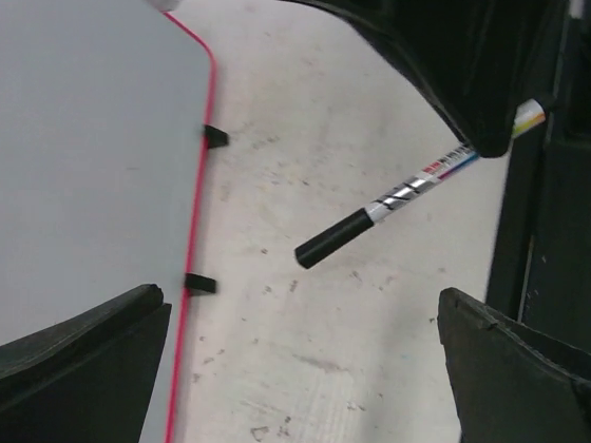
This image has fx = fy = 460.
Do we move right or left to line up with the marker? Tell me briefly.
To bring the tool in line with the marker, nudge it right.
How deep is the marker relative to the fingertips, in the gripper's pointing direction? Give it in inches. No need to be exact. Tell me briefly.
To be level with the marker, the gripper must still advance 3 inches.
